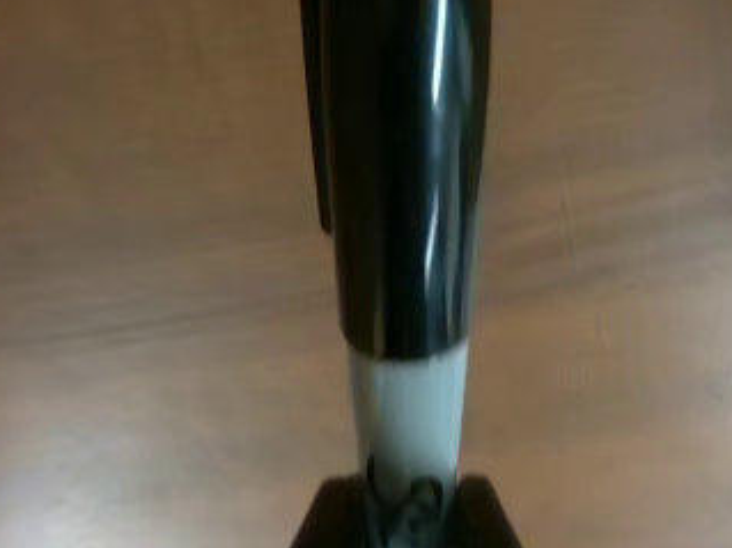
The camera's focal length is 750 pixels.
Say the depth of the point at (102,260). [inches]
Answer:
Approx. 8.4 inches.
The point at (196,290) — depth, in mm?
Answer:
Approx. 216 millimetres.
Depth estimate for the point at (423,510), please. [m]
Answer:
Approx. 0.083 metres.
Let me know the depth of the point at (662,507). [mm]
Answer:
Approx. 240 millimetres.
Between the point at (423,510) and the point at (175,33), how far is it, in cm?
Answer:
Approx. 14.9 centimetres.
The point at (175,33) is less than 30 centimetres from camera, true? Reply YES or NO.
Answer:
YES.
